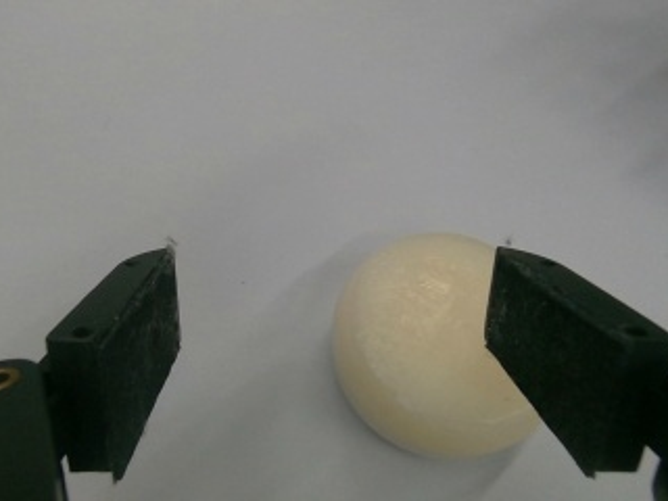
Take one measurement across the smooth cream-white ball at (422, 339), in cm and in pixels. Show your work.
Actual size: about 6.5 cm
Edge pixels: (397, 242), (453, 457)
Size in pixels = sqrt((453 - 397)^2 + (457 - 242)^2) = 222 px
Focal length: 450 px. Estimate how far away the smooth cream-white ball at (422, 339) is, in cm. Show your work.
Distance = focal length * actual size / size in pixels = 450 * 6.5 / 222 = 13.2 cm
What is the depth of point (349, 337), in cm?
13.5
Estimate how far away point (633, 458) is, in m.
0.07
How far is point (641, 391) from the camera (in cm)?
6.7
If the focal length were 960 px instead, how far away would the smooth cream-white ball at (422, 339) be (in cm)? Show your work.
Distance = focal length * actual size / size in pixels = 960 * 6.5 / 222 = 28.1 cm
